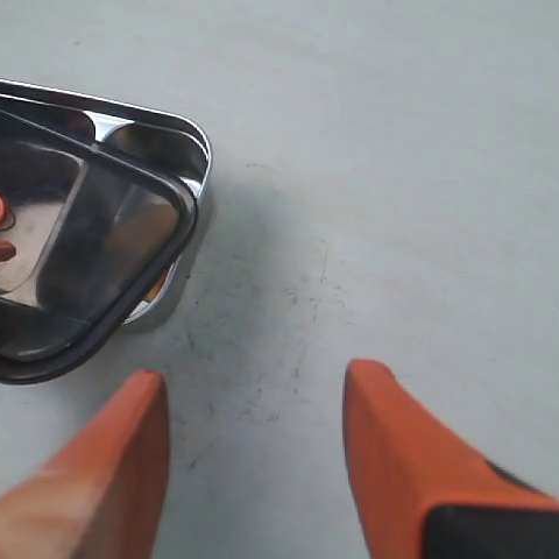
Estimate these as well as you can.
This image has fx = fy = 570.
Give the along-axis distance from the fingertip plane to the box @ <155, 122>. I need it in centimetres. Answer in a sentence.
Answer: In the pointing direction, the distance still to close between the jaws and the box @ <155, 122> is 28.3 cm.
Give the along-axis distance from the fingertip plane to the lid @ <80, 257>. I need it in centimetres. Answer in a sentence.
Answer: In the pointing direction, the distance still to close between the jaws and the lid @ <80, 257> is 21.0 cm.
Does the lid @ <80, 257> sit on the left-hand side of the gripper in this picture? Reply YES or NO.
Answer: YES.
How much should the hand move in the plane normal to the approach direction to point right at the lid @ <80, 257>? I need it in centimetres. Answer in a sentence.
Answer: Aligning the claw with the lid @ <80, 257> in the gripper's own frame takes 9.8 cm left and 4.4 cm down.
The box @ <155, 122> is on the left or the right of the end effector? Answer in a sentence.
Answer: To center on the box @ <155, 122>, the arm must translate left.
